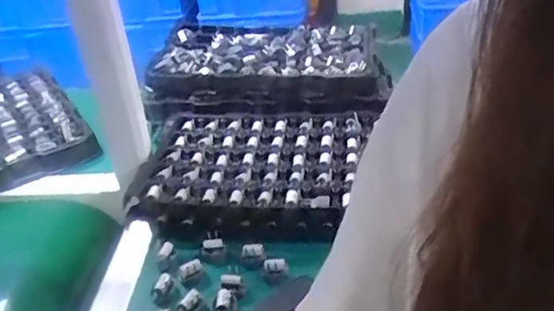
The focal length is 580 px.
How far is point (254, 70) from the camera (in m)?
0.888
